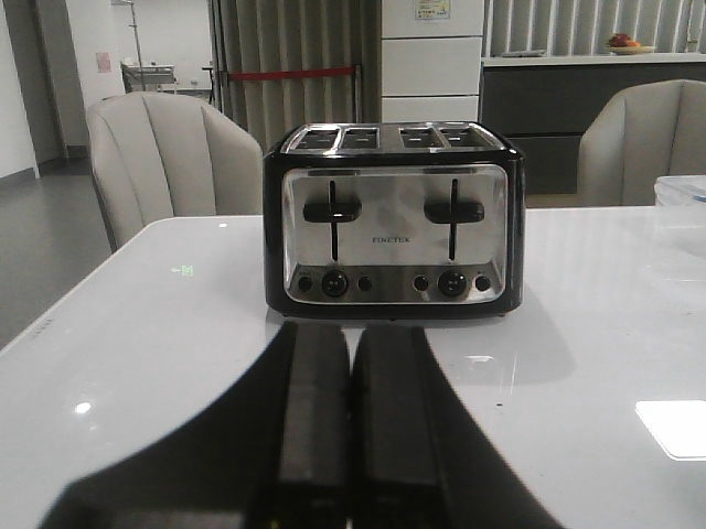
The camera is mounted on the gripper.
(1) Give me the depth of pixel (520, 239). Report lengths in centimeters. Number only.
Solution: 52.7
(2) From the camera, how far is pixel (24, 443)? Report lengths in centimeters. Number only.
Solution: 39.8
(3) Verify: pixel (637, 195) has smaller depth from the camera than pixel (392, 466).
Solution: no
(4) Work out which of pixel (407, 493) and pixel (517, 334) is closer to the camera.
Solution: pixel (407, 493)
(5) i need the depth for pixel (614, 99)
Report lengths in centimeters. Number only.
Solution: 164.0
